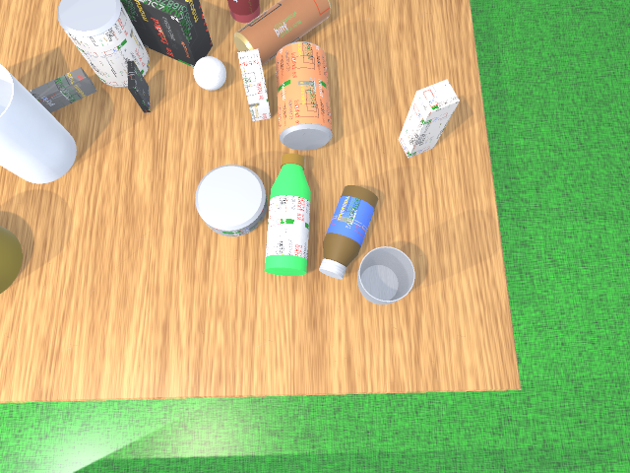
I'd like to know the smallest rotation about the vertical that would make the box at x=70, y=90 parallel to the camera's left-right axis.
About 30 degrees

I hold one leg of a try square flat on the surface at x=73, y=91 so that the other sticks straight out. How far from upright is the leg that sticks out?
About 90 degrees

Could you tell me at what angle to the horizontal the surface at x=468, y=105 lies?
About 0 degrees

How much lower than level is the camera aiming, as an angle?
About 74 degrees

